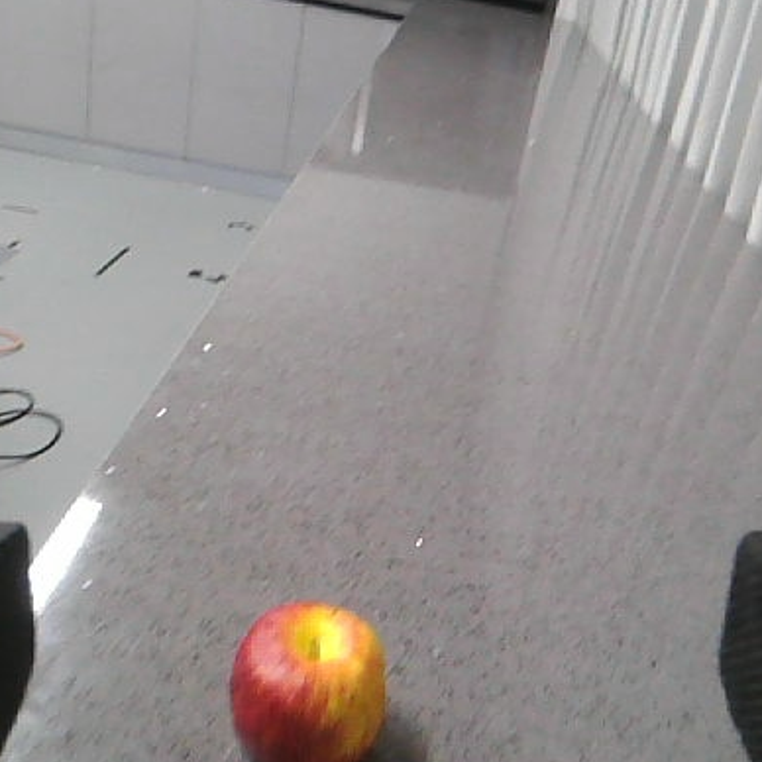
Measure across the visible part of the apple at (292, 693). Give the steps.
Physical span ≈ 6.8 cm
Edge pixels: (230, 693), (383, 693)
Apparent span = 383 - 230 = 153 px
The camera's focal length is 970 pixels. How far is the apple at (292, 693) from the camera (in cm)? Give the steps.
Depth = focal length × physical span / apparent span = 970 × 6.8 / 153 = 43.1 cm
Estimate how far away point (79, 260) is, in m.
3.117
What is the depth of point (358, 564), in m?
0.597
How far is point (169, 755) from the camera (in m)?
0.447
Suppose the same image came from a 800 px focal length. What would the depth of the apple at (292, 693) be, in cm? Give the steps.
Depth = focal length × physical span / apparent span = 800 × 6.8 / 153 = 35.6 cm
